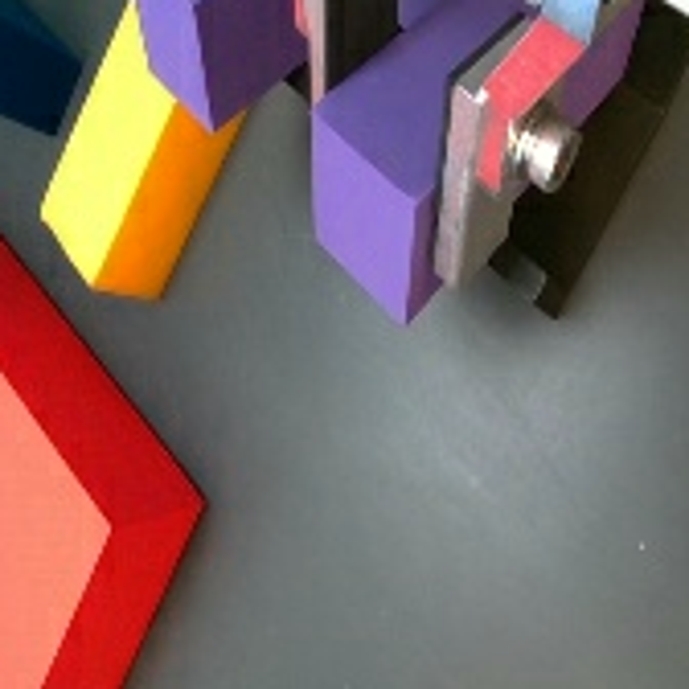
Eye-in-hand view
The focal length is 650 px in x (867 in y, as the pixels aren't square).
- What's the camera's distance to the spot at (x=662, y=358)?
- 7.6 inches
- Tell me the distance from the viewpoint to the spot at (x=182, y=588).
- 10.3 inches
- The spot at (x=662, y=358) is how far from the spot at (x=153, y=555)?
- 7.2 inches
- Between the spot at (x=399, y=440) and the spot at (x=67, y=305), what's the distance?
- 6.5 inches
